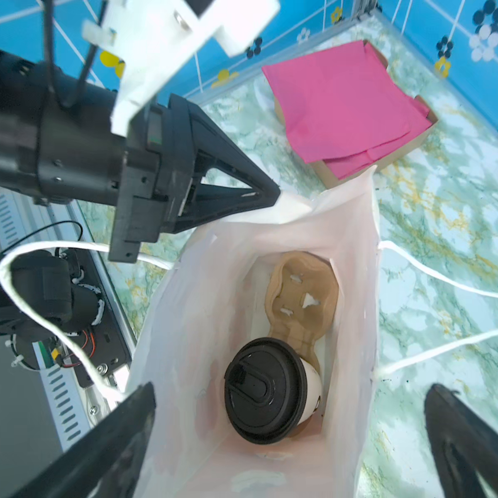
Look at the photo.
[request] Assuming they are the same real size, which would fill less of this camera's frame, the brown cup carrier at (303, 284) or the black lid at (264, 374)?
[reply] the brown cup carrier
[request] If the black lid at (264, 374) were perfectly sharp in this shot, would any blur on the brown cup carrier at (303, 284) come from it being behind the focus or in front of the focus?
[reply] behind the focus
